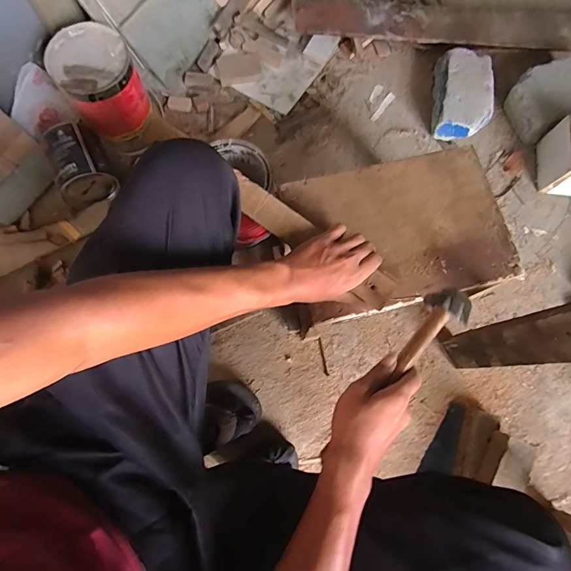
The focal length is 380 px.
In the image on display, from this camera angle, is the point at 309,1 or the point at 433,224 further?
the point at 309,1

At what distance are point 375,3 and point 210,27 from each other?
0.39 meters

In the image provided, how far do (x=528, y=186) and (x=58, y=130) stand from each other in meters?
0.97

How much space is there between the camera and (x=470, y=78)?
831 mm

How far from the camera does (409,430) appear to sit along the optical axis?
2.312 feet

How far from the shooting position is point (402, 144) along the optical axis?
86.4 cm

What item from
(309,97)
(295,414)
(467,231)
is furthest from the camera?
(309,97)

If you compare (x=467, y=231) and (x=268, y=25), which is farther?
(x=268, y=25)

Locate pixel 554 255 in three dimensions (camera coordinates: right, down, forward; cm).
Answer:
(56.4, -6.4, 80.3)

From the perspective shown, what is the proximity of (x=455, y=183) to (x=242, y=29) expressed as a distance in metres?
0.63

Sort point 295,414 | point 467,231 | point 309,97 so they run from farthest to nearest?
point 309,97, point 295,414, point 467,231

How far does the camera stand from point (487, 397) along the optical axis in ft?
2.37

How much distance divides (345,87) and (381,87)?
0.08m

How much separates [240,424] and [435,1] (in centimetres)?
107.6

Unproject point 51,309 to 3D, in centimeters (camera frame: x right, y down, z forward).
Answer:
(-16.9, 1.8, 27.7)

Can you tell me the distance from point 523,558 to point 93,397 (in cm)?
44.4

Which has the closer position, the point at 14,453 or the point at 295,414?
the point at 14,453

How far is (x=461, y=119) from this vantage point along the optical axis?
0.80m

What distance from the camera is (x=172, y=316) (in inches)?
13.54

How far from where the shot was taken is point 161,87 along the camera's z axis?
2.818 feet

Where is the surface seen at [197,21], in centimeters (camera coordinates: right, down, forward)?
(-19.7, -59.1, 86.2)

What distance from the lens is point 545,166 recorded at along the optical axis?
0.82 meters

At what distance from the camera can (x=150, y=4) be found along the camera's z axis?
0.81 m
